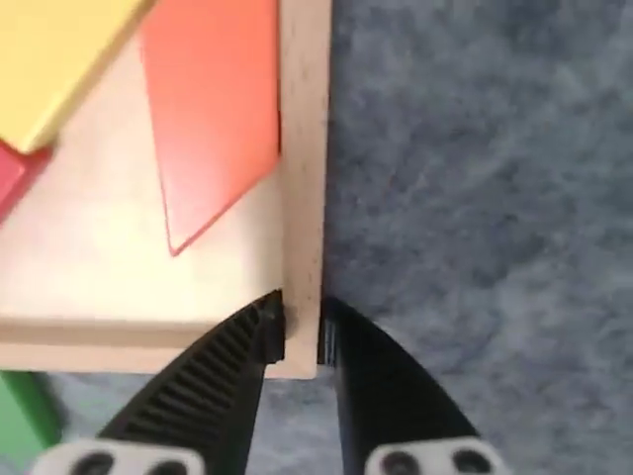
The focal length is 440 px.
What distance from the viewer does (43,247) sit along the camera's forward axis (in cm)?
11.0

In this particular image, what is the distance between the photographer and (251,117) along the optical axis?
3.59 inches

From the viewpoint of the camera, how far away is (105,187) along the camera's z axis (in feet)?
0.34

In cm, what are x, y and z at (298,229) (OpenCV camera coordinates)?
(-0.6, -0.2, 10.1)

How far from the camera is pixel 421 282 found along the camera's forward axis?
11.3 centimetres

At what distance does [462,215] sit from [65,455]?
89 mm

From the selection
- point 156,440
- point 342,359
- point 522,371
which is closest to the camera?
point 156,440

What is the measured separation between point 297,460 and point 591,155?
121 millimetres

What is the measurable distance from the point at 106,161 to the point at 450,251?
0.08 meters

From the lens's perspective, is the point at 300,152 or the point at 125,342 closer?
the point at 300,152

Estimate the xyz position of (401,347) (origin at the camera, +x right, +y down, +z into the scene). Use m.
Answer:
(0.017, 0.025, 0.103)

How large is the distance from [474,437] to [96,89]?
0.10m

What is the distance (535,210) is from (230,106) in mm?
71

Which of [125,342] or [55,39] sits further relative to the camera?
[125,342]

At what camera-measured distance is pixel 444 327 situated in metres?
0.12

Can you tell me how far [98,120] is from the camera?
0.10 metres

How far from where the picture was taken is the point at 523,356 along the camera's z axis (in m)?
0.12

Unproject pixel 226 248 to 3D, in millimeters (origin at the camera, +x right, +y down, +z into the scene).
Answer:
(-25, 3, 111)

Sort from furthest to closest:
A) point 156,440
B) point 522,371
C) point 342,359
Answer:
point 522,371 → point 342,359 → point 156,440

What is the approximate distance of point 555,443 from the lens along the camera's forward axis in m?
0.14

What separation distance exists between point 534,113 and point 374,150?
0.03 metres

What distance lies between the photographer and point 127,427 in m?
0.08

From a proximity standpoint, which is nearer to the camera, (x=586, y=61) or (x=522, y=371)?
(x=586, y=61)
